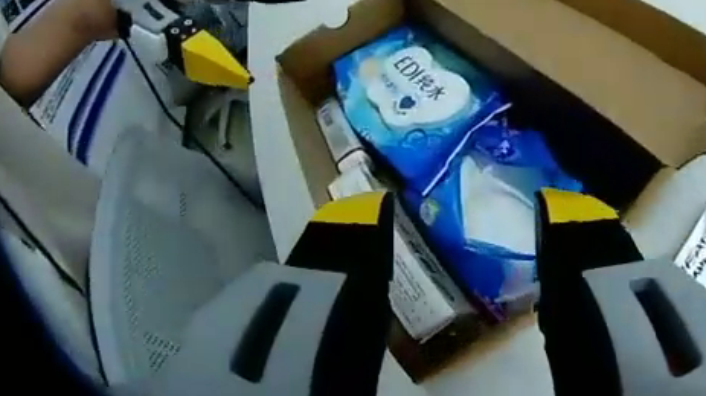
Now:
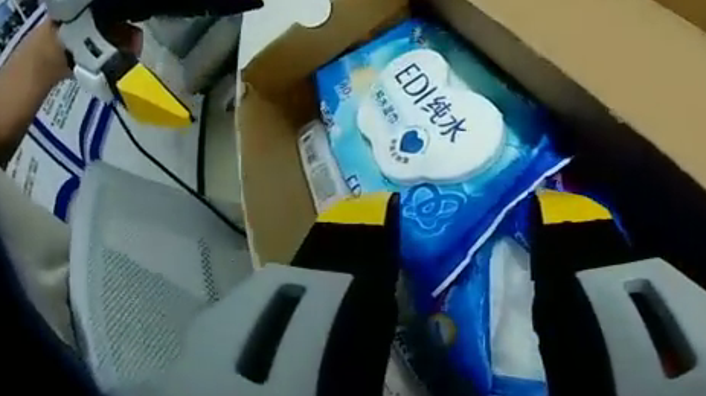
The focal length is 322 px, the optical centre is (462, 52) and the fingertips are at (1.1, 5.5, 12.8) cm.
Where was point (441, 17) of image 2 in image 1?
[428, 24]
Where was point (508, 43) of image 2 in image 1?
[478, 40]
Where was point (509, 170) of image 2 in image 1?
[473, 115]
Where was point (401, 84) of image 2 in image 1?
[399, 69]
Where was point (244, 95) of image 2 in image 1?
[280, 74]
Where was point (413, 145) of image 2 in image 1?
[409, 104]
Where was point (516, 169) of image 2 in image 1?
[476, 113]
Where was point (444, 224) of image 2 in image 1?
[430, 150]
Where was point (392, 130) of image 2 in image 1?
[393, 96]
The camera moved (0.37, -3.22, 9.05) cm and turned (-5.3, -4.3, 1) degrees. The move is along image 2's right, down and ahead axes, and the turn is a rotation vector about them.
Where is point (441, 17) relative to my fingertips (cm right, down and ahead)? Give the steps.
In image 1: (428, 24)
Lens distortion: small
With the camera's turn undone = (428, 24) rotated by (5.3, 4.3, -1) degrees = (451, -6)
Disparity in y = -6 − 17 = -23 px
Pixels from centre = -6 − 52 = -58 px
Depth = (focal length × move down − pixels from centre × move ahead) / disparity = (322 × (-3.22) − (-58) × 9.05) / (-23) = (-1036.84 − (-524.9)) / (-23) = -511.94 / (-23) = 22.3 cm
Right of the camera = (x − centre x) × depth / focal length = (441 − 462) × 22.3 / 322 = -1.5 cm
Down from the camera = (y − centre y) × depth / focal length = (17 − 52) × 22.3 / 322 = -2.4 cm
From the fingertips = (right, down, depth) − fingertips = (-1.5, -2.4, 22.3) − (1.1, 5.5, 12.8) = (-2.6, -7.9, 9.5) cm
Would closing now pinch that exact spot? no
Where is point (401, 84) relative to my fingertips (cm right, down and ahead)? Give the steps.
In image 1: (399, 69)
Lens distortion: small
With the camera's turn undone = (399, 69) rotated by (5.3, 4.3, -1) degrees = (424, 40)
Disparity in y = 40 − 84 = -44 px
Pixels from centre = 40 − 52 = -12 px
Depth = (focal length × move down − pixels from centre × move ahead) / disparity = (322 × (-3.22) − (-12) × 9.05) / (-44) = (-1036.84 − (-108.6)) / (-44) = -928.24 / (-44) = 21.1 cm
Right of the camera = (x − centre x) × depth / focal length = (401 − 462) × 21.1 / 322 = -4.0 cm
Down from the camera = (y − centre y) × depth / focal length = (84 − 52) × 21.1 / 322 = 2.1 cm
From the fingertips = (right, down, depth) − fingertips = (-4.0, 2.1, 21.1) − (1.1, 5.5, 12.8) = (-5.1, -3.4, 8.3) cm
Would closing now pinch that exact spot? no
